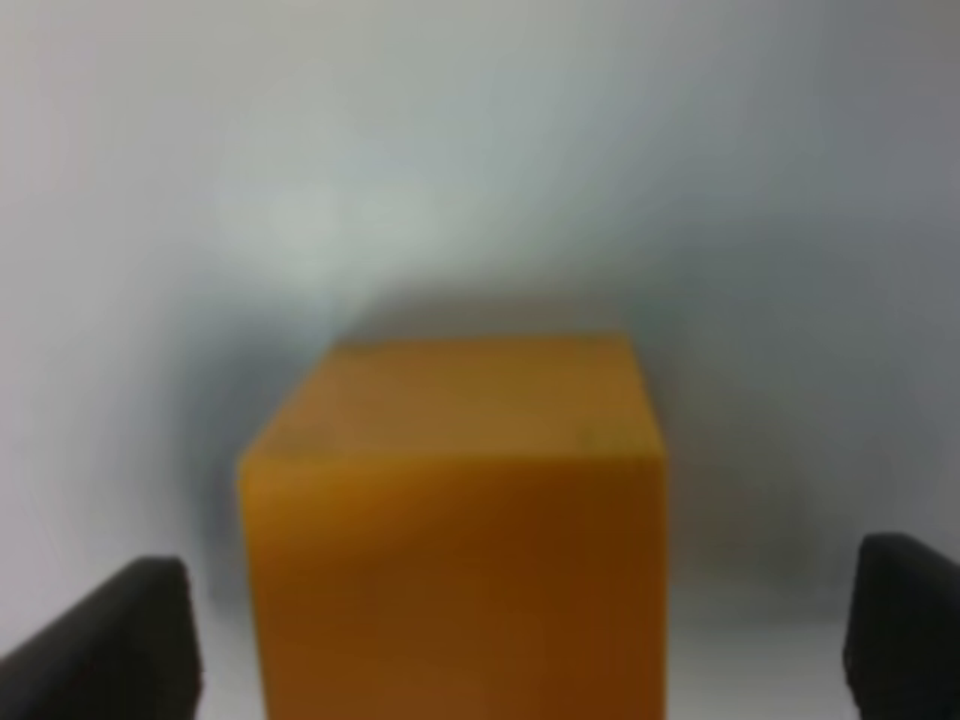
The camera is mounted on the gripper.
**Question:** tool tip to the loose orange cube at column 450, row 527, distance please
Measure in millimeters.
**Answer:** 38

